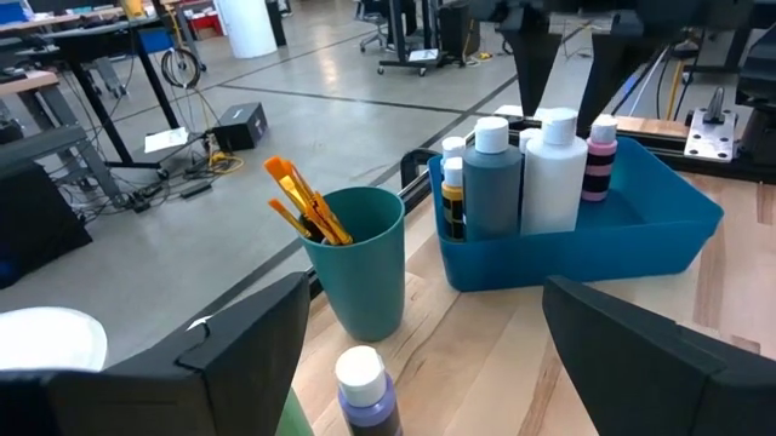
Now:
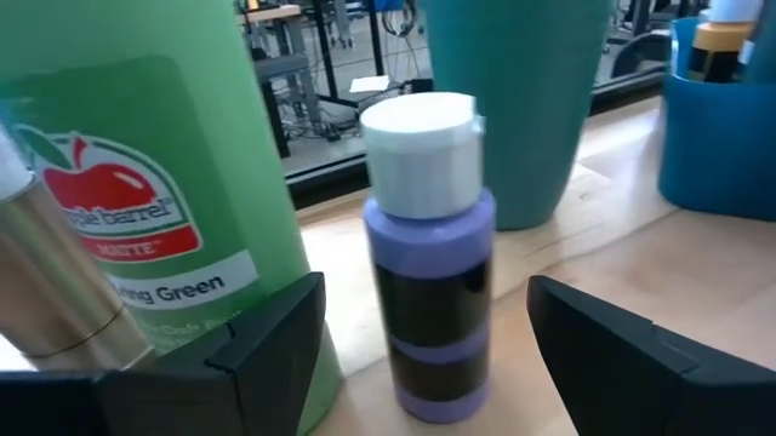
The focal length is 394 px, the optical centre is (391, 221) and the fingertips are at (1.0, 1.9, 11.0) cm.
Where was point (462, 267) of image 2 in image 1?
[384, 418]
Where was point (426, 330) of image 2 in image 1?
out of view
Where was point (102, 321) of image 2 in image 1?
out of view
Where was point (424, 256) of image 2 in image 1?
[371, 420]
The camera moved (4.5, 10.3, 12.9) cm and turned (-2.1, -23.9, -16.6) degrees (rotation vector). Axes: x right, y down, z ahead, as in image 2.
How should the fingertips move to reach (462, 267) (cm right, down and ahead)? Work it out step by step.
Match in image 1: (384, 418)
Lens distortion: small
Corrected for the turn = (384, 418) rotated by (2.1, 23.9, 16.6) degrees = (494, 424)
Disparity in y = 424 - 267 = 157 px
Pixels from centre = 424 - 221 = 203 px
Depth = (focal length × move down - pixels from centre × move ahead) / disparity = (394 × 10.3 - 203 × 12.9) / 157 = (4058.2 - 2618.7) / 157 = 1439.5 / 157 = 9.2 cm
Right of the camera = (x - centre x) × depth / focal length = (462 - 391) × 9.2 / 394 = 1.7 cm
Down from the camera = (y - centre y) × depth / focal length = (267 - 221) × 9.2 / 394 = 1.1 cm
From the fingertips = (right, down, depth) - fingertips = (1.7, 1.1, 9.2) - (1.0, 1.9, 11.0) = (0.7, -0.8, -1.8) cm
Is that point where the fingertips would close? maybe
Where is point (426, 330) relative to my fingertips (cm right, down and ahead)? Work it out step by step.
Match in image 1: out of view, so can't triangulate
Estimated depth ≈ 10.3 cm
Right of the camera = (x - centre x) × depth / focal length = (426 - 391) × 10.3 / 394 = 0.9 cm
Down from the camera = (y - centre y) × depth / focal length = (330 - 221) × 10.3 / 394 = 2.8 cm
From the fingertips = (right, down, depth) - fingertips = (0.9, 2.8, 10.3) - (1.0, 1.9, 11.0) = (-0.1, 0.9, -0.7) cm
Is that point where the fingertips would close? yes
